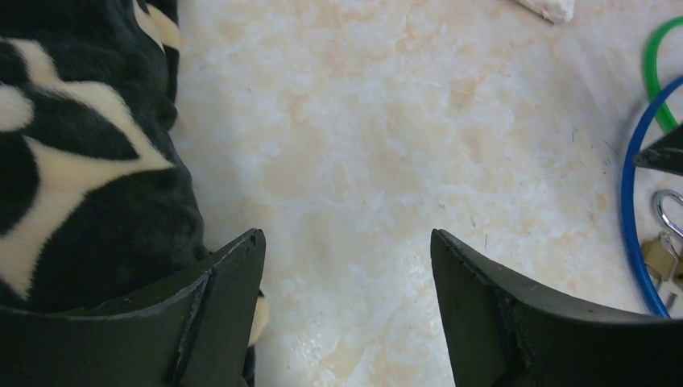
- the blue tube distance along gripper axis (inches): 4.4
- sideways alignment to the blue tube (inches; positive means right): +12.8
